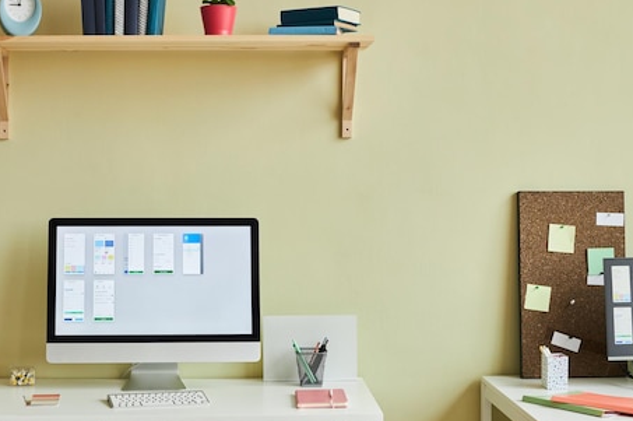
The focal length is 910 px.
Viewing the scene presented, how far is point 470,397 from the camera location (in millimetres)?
3052

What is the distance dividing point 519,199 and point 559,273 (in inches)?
11.0

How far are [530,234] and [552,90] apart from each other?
486mm

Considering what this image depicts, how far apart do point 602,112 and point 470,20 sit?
1.78ft

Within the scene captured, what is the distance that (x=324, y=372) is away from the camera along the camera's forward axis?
293cm

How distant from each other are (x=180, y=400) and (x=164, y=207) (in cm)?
67

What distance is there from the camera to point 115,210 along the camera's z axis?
2.92 m

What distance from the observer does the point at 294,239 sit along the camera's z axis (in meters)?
2.97

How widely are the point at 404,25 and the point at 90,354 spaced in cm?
145

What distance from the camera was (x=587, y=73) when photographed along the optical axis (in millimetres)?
3068

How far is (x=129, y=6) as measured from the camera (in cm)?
271

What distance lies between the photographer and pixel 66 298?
2739 millimetres

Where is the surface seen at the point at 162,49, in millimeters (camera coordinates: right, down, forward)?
(-489, -511, 2864)

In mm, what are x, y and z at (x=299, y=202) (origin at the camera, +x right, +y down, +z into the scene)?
(-55, -27, 2974)

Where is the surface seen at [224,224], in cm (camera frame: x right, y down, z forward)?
(-28, 4, 279)

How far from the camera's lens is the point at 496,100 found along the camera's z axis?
9.96ft

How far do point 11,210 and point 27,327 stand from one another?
39 cm

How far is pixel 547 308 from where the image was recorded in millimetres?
3023
